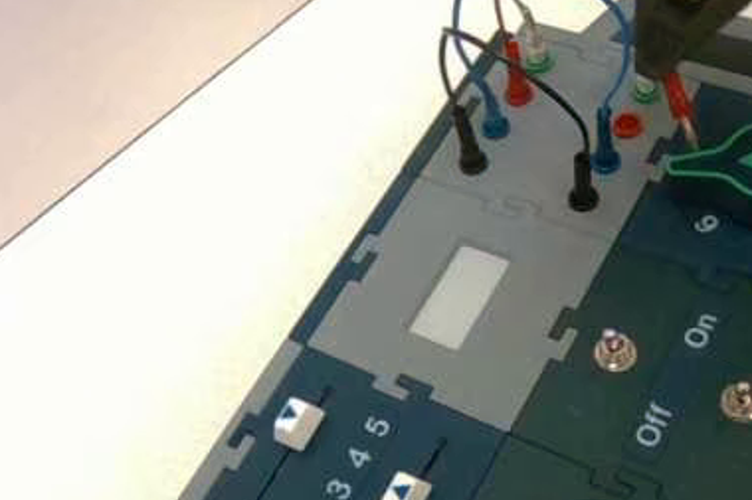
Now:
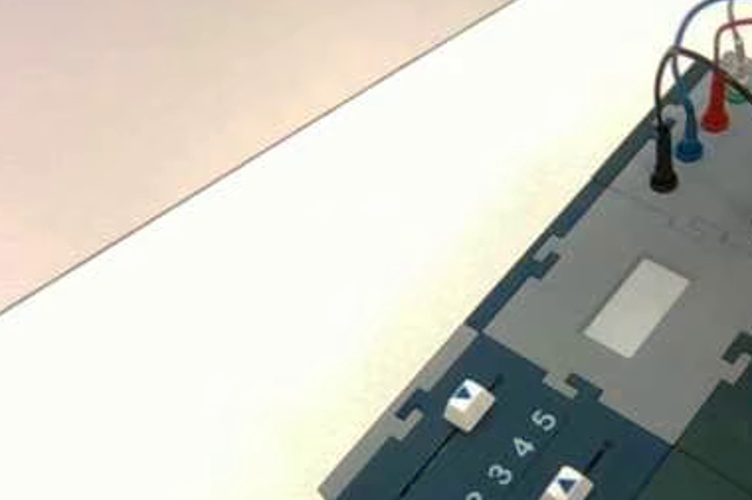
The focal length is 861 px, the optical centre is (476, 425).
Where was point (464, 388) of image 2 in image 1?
[288, 407]
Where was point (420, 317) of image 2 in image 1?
[262, 333]
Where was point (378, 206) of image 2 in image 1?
[207, 224]
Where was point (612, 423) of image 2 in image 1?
[446, 420]
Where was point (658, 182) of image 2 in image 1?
[467, 165]
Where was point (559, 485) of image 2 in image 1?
[393, 492]
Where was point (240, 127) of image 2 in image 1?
[49, 161]
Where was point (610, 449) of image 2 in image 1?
[446, 446]
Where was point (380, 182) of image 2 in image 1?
[206, 199]
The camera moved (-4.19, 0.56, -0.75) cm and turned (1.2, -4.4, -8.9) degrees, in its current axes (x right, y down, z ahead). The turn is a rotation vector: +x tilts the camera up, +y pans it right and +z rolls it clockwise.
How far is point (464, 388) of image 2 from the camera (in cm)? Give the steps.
Match in image 1: (288, 407)
Lens distortion: small
Without the rotation = (288, 407) rotated by (-1.2, 4.4, 8.9) degrees = (360, 402)
Shift in x = 360 - 464 = -104 px
Pixels from centre = 360 - 476 = -116 px
Depth = (focal length * move right - pixels from centre * move ahead) / shift = (861 * (-4.19) - (-116) * (-0.75)) / (-104) = (-3607.59 - 87) / (-104) = -3694.59 / (-104) = 35.5 cm
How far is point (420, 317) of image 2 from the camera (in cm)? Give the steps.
Match in image 1: (262, 333)
Lens distortion: small
Without the rotation = (262, 333) rotated by (-1.2, 4.4, 8.9) degrees = (346, 326)
Shift in x = 346 - 420 = -74 px
Pixels from centre = 346 - 476 = -130 px
Depth = (focal length * move right - pixels from centre * move ahead) / shift = (861 * (-4.19) - (-130) * (-0.75)) / (-74) = (-3607.59 - 97.5) / (-74) = -3705.09 / (-74) = 50.1 cm
